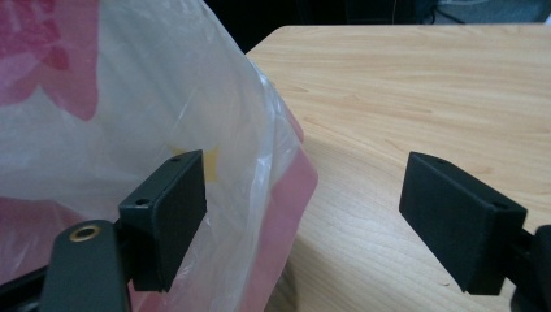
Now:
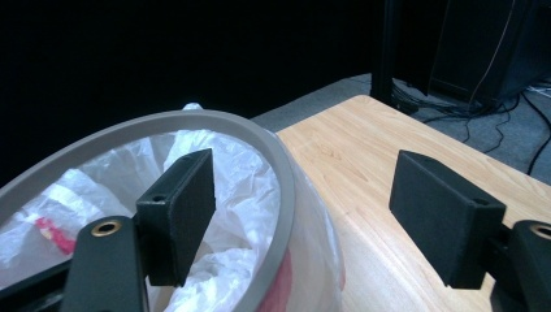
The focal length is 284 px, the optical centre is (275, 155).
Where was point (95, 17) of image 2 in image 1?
out of view
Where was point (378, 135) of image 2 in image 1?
[307, 51]
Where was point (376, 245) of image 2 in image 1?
[335, 140]
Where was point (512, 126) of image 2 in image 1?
hidden
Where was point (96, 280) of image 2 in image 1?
on the gripper
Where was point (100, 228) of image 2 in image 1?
on the gripper
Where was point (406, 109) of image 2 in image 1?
hidden
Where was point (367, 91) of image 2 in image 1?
hidden
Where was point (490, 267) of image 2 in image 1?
on the gripper
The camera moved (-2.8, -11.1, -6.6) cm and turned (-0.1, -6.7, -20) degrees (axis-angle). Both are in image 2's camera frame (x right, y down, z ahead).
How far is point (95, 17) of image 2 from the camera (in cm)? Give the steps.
In image 1: out of view, so can't triangulate
Depth ≈ 95.0 cm
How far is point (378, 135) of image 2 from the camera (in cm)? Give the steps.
In image 1: (307, 51)
Lens distortion: small
Without the rotation = (307, 51) rotated by (0.1, 6.7, 20) degrees = (376, 71)
Shift in y = 71 - 135 = -64 px
Pixels from centre = 71 - 155 = -84 px
Depth = (focal length · move down - pixels from centre · move ahead) / shift = (284 · (-11.1) - (-84) · (-6.6)) / (-64) = (-3152.4 - 554.4) / (-64) = -3706.8 / (-64) = 57.9 cm
